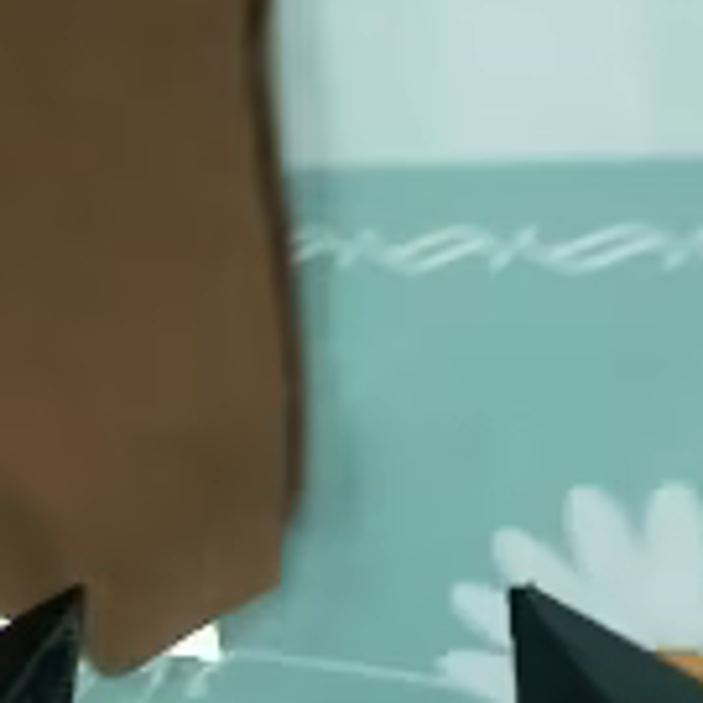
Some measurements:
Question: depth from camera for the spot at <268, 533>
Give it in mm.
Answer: around 322 mm

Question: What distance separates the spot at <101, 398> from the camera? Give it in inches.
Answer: around 12.7 in

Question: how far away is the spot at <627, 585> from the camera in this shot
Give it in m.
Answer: around 0.293 m

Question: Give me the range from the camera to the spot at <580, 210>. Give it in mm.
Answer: around 262 mm

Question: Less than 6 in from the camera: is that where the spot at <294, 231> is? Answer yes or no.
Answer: no

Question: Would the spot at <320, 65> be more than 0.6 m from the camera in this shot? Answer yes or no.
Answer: no

